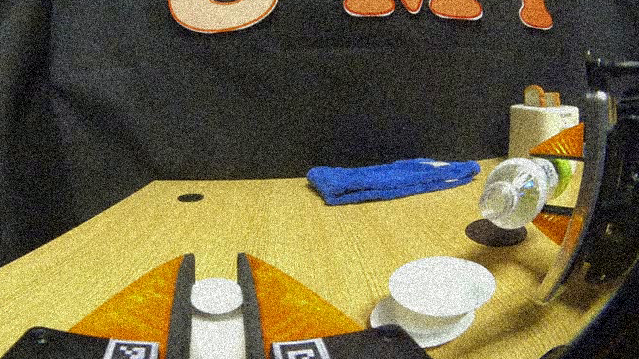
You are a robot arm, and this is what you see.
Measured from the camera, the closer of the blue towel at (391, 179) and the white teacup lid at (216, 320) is the white teacup lid.
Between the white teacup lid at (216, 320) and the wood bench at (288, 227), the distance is 15.2 inches.
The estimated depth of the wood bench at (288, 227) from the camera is 19.1 inches.
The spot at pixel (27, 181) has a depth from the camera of 17.7 inches.
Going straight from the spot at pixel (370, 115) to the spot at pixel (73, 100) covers 28.4 inches.
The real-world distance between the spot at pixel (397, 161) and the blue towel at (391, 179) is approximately 4.7 inches.
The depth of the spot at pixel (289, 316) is 4.0 inches.
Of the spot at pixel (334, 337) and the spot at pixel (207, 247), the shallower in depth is the spot at pixel (334, 337).
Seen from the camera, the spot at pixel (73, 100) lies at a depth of 21.3 inches.
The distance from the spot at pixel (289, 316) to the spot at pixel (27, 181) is 27.7 inches.
